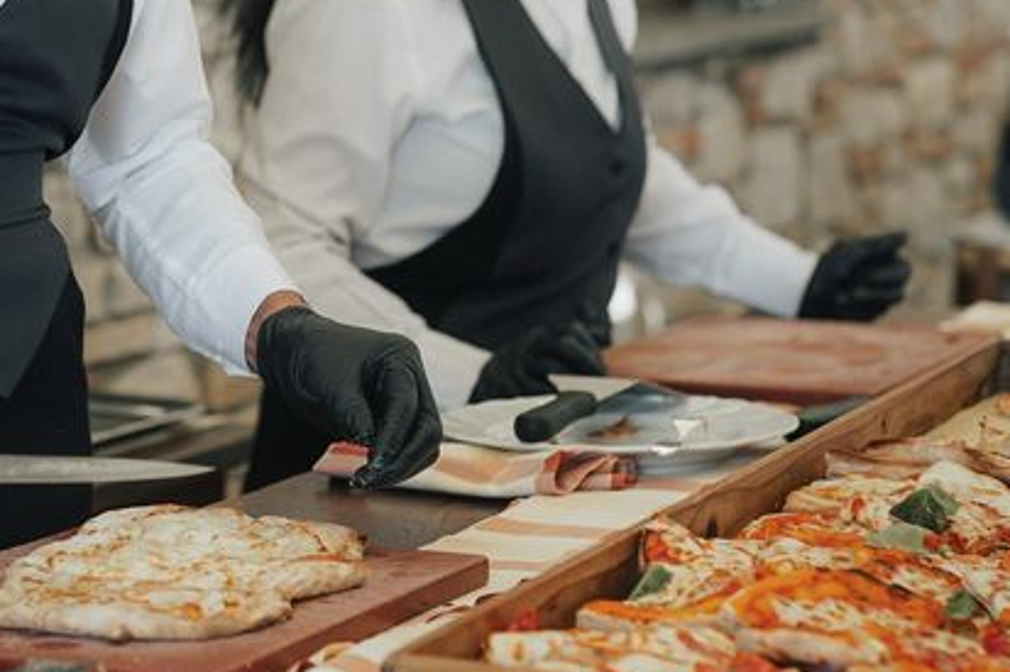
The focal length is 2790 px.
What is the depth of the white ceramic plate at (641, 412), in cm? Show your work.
Endpoints: (446, 414), (796, 423)
Physical size ≈ 30.5 cm
Size in pixels = √((796 - 446)² + (423 - 414)²) = 350 px
Distance from the camera = focal length · physical size / size in pixels = 2790 · 30.5 / 350 = 243.1 cm
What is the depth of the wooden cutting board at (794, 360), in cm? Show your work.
Endpoints: (610, 351), (937, 365)
Physical size ≈ 33.7 cm
Size in pixels = √((937 - 610)² + (365 - 351)²) = 327 px
Distance from the camera = focal length · physical size / size in pixels = 2790 · 33.7 / 327 = 287.5 cm
